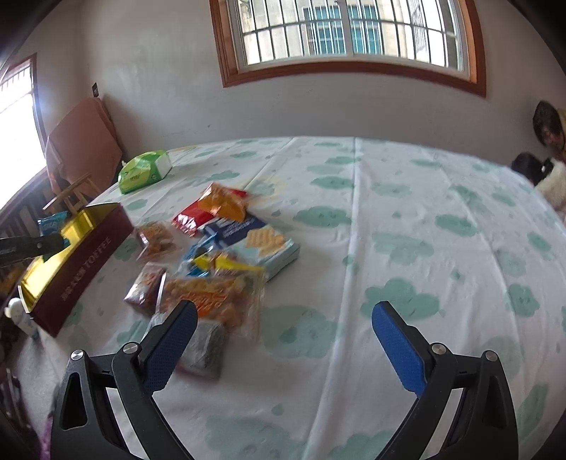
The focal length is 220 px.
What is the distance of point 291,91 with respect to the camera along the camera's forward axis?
1.009 m

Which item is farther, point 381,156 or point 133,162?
point 133,162

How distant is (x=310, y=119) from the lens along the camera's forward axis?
1081 millimetres

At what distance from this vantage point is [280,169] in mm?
385

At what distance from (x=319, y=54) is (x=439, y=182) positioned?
3.974ft

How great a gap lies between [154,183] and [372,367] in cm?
55.0

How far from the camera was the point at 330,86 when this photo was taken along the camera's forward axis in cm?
92.2

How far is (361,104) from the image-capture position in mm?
928

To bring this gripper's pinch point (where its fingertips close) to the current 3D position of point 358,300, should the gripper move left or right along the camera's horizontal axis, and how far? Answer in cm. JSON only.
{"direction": "right", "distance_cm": 5.9}

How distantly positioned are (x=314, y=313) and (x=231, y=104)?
1.406 m

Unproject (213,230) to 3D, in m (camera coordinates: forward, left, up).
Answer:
(0.234, 0.079, 0.011)

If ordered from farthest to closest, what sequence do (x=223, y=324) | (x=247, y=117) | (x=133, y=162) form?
(x=247, y=117) → (x=133, y=162) → (x=223, y=324)

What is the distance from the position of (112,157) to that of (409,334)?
2.565 metres

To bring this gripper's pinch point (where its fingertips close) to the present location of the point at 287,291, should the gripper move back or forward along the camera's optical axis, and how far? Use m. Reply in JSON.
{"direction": "forward", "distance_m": 0.052}

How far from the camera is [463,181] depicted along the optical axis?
29.7cm

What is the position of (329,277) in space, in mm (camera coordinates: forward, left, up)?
(186, -39, -33)

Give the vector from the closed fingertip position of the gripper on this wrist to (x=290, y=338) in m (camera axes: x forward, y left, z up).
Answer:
(0.018, -0.004, -0.035)

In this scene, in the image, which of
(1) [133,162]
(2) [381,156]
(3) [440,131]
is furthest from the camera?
(3) [440,131]

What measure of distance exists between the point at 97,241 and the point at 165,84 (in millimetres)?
1645

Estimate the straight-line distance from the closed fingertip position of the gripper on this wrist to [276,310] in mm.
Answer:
43

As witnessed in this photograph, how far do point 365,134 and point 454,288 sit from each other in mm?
1106

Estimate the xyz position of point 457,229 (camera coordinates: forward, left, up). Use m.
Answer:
(0.206, -0.214, 0.014)

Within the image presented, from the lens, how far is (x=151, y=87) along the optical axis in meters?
1.200

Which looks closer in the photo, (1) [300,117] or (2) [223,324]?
(2) [223,324]

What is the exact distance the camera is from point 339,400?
0.350ft

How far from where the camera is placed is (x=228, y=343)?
14.8cm

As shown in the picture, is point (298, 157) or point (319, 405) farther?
point (298, 157)
